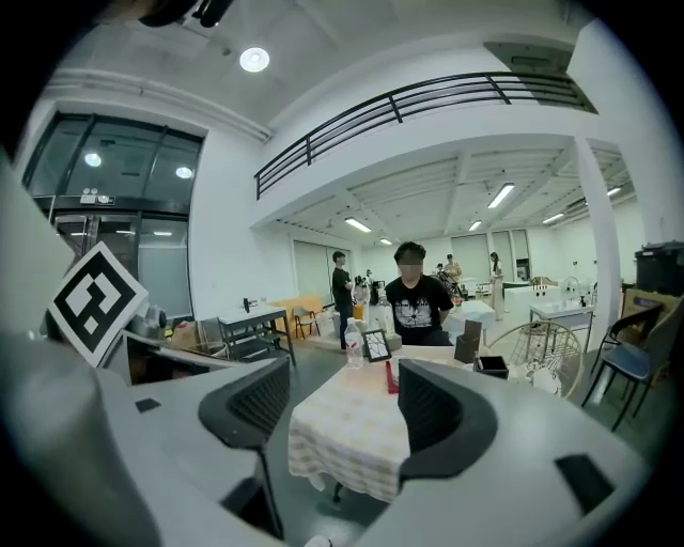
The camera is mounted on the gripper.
Of the spot at x=465, y=340 and the spot at x=400, y=251, which one is farther from the camera? Reply in plain English. -> Seen from the camera, of the spot at x=400, y=251 and the spot at x=465, y=340 the further one is the spot at x=400, y=251.
Let me know the depth of the spot at x=294, y=159. Measure in m. Reply in plain English. -> The estimated depth of the spot at x=294, y=159 from the camera is 2.43 m.
Of the two, the spot at x=305, y=212 and the spot at x=410, y=319, which one is farther back? Reply in plain English. -> Out of the spot at x=305, y=212 and the spot at x=410, y=319, the one further from the camera is the spot at x=305, y=212.
